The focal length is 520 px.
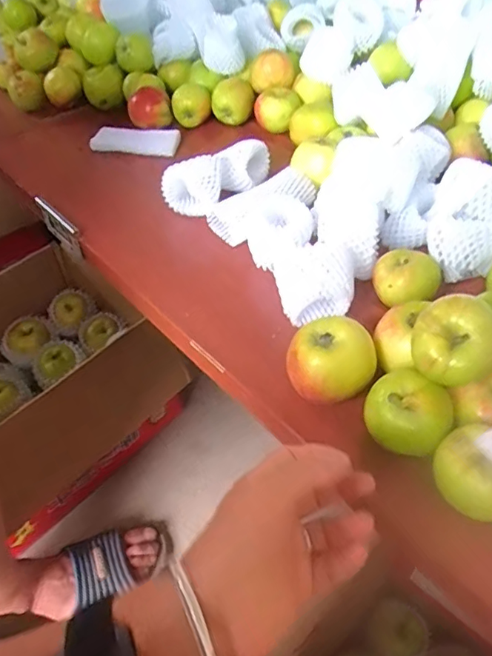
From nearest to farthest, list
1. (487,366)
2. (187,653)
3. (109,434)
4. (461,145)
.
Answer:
(187,653), (487,366), (461,145), (109,434)

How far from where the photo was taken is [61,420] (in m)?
0.698

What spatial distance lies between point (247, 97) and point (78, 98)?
29.7cm

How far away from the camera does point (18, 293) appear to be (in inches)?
34.92

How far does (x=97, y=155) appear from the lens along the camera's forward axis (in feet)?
2.609

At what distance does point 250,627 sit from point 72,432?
0.540 metres

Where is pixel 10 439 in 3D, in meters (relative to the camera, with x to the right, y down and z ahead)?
(-0.302, 0.143, 0.671)

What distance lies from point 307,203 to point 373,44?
1.132 feet

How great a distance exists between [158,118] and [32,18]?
1.475 feet

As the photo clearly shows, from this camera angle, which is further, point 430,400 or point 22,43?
point 22,43

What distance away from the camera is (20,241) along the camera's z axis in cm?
107.6

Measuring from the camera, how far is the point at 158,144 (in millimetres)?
786

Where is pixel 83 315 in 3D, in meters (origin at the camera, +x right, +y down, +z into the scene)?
(-0.283, -0.023, 0.913)

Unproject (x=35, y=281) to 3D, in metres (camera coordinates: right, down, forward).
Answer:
(-0.355, -0.078, 0.887)

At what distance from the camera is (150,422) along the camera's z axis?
881 millimetres

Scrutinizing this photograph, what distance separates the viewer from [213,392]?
0.962 metres

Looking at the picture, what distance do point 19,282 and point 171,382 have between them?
0.330m

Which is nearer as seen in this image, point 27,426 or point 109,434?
point 27,426

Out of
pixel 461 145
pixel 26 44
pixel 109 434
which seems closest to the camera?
pixel 461 145

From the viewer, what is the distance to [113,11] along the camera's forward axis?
87.6 cm

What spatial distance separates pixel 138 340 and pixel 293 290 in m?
0.314

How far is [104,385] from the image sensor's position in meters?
0.720

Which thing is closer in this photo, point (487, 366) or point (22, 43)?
point (487, 366)
